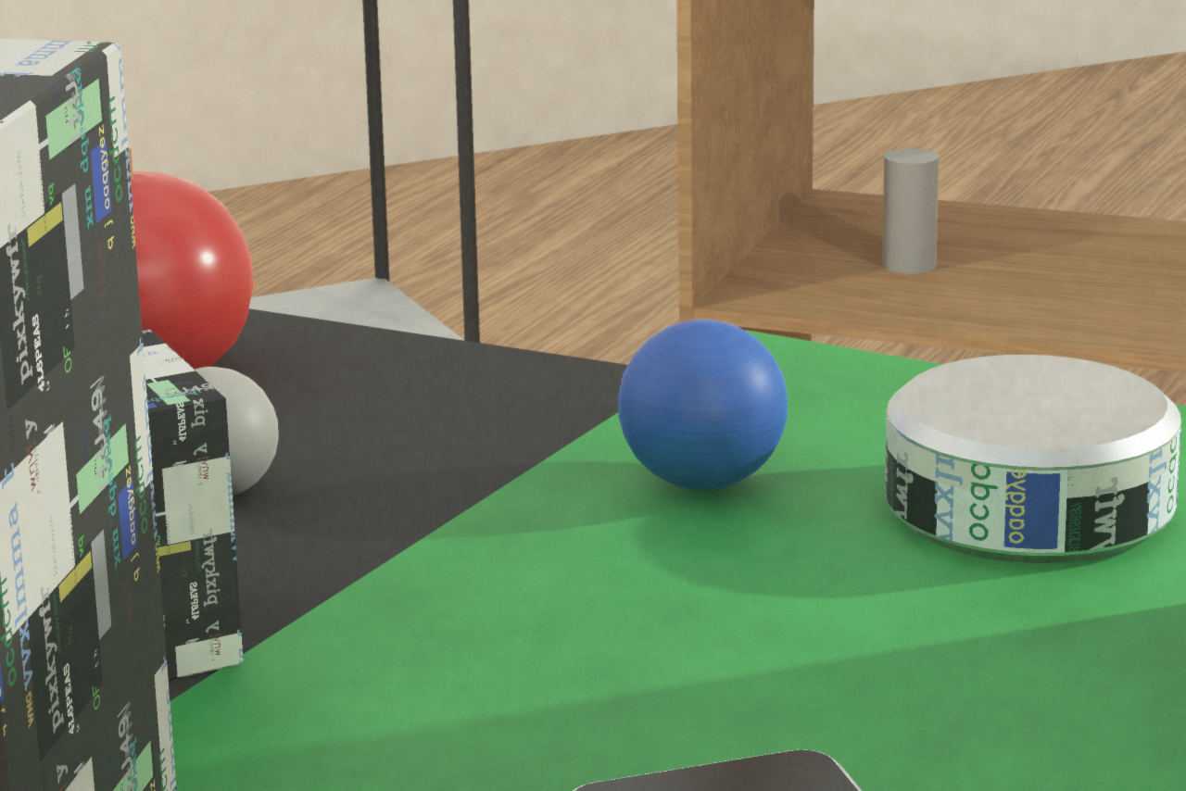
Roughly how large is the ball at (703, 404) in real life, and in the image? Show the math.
Real size ≈ 5.0 cm
Edges: (618, 404), (787, 404)
Apparent size = 787 - 618 = 169 px
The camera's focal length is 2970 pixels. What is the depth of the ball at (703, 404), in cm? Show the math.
Depth = focal length · real size / apparent size = 2970 · 5.0 / 169 = 87.9 cm
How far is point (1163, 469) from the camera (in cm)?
84.6
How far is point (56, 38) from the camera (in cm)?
320.6
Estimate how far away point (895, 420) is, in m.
0.861
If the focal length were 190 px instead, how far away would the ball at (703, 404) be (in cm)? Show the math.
Depth = focal length · real size / apparent size = 190 · 5.0 / 169 = 5.6 cm
